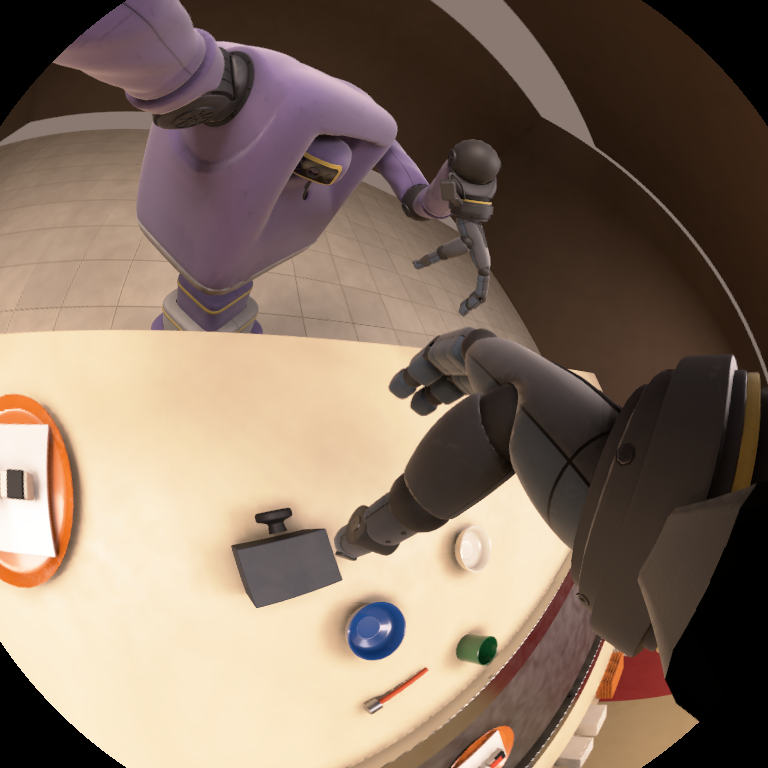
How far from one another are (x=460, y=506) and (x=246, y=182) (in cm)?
41.8

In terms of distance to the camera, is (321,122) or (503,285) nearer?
(321,122)

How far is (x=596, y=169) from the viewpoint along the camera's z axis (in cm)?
313.4

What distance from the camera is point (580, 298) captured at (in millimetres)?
3964

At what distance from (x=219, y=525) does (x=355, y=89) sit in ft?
2.621

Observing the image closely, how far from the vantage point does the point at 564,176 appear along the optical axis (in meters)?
3.711

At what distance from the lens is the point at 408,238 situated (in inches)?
138.39

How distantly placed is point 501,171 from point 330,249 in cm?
557.7

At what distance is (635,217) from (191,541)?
6188 mm

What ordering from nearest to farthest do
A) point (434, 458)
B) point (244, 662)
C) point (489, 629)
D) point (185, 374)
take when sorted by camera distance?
point (434, 458), point (244, 662), point (185, 374), point (489, 629)

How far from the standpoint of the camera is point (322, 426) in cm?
45.2

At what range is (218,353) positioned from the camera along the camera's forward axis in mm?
396

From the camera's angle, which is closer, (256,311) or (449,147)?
(256,311)

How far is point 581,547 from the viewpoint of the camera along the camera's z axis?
0.036 metres

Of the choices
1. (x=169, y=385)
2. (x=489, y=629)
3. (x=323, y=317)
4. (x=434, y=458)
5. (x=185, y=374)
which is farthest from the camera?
(x=323, y=317)

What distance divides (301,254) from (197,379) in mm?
2026

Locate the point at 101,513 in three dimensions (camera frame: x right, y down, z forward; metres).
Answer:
(-0.351, 0.161, 0.189)

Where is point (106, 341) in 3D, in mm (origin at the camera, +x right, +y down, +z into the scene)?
(-430, -66, 275)

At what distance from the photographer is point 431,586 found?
0.408m

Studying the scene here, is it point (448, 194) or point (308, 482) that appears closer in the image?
point (448, 194)

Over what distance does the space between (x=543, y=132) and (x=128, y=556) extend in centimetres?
797.5

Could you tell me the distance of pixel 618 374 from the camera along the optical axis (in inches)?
137.86

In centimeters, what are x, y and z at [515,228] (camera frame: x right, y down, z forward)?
(278.7, -329.5, 481.6)
